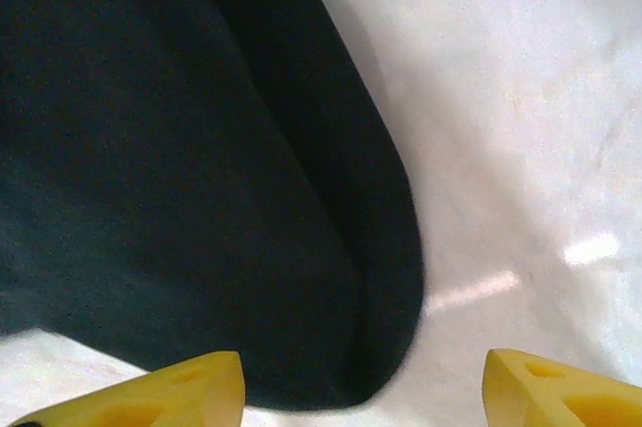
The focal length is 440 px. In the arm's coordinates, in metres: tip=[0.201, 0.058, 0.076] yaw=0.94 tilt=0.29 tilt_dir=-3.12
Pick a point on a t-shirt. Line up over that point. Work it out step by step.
T-shirt: at (204, 194)
Going straight down, the gripper lands at: (394, 263)
Offset right in the image ≈ -0.058 m
Offset up in the image ≈ 0.028 m
Image right, in the arm's axes = (cos(yaw), sin(yaw)) = (cos(0.94), sin(0.94)) = (0.590, 0.808)
Image up, in the arm's axes = (-sin(yaw), cos(yaw)) = (-0.808, 0.590)
Move = offset right × image right + offset up × image up = -0.058 × (0.590, 0.808) + 0.028 × (-0.808, 0.590) = (-0.057, -0.030) m
Target = tip + move = (0.201, 0.058) + (-0.057, -0.030) = (0.144, 0.028) m
Distance to move = √((-0.057)² + (-0.030)²) = 0.064 m
Lined up before moving (within 0.02 m)? 0.064 ≥ 0.02, so no
